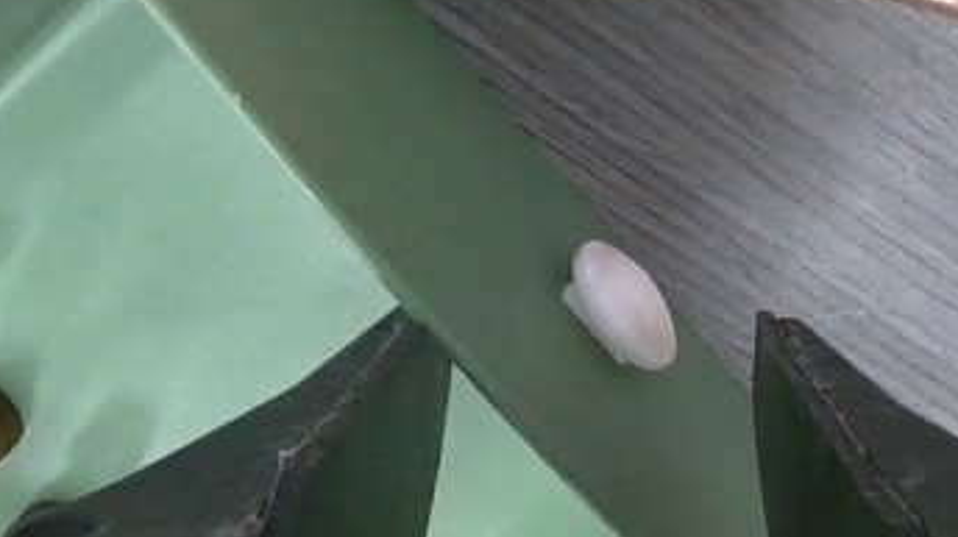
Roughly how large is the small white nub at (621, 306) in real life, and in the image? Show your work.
Physical span ≈ 2.2 cm
Opposite edges: (574, 255), (672, 362)
Apparent span = √((672 - 574)² + (362 - 255)²) = 145 px
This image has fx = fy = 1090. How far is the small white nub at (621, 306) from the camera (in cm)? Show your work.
Depth = focal length × physical span / apparent span = 1090 × 2.2 / 145 = 16.5 cm
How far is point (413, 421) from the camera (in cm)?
12.4
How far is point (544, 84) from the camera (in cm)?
18.6
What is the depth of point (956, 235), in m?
0.191
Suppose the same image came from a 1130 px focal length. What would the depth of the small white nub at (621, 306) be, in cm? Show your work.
Depth = focal length × physical span / apparent span = 1130 × 2.2 / 145 = 17.1 cm
